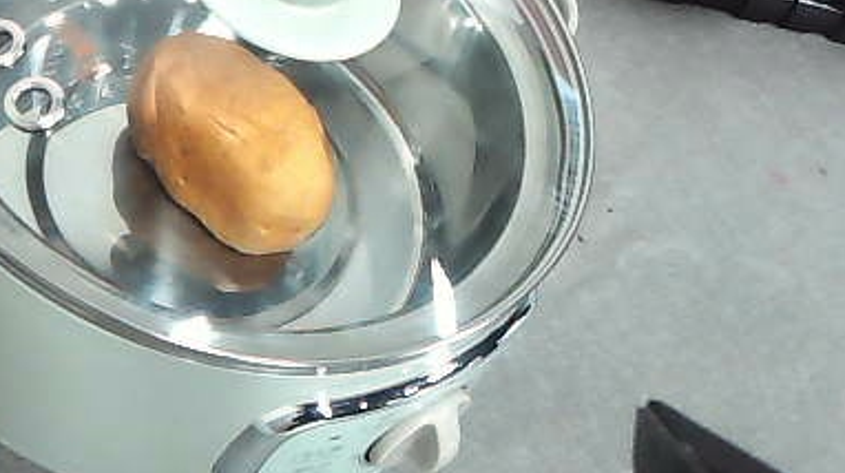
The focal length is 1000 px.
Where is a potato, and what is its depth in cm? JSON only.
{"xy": [235, 144], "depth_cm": 35.8}
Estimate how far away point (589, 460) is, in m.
0.45
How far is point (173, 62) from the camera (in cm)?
36.8
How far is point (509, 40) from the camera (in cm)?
39.1
